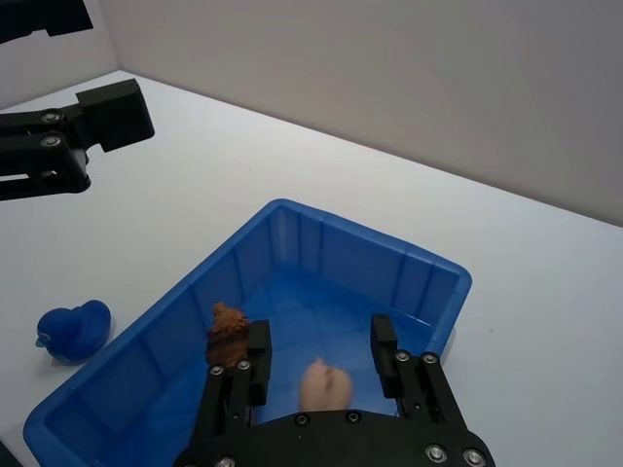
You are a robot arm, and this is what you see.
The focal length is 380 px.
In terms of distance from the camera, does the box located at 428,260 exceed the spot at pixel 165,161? no
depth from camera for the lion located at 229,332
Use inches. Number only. 9.7
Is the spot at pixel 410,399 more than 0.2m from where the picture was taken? no
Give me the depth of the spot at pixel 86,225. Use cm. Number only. 42.9
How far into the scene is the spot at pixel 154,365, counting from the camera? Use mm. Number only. 264
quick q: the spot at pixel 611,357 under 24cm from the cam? no
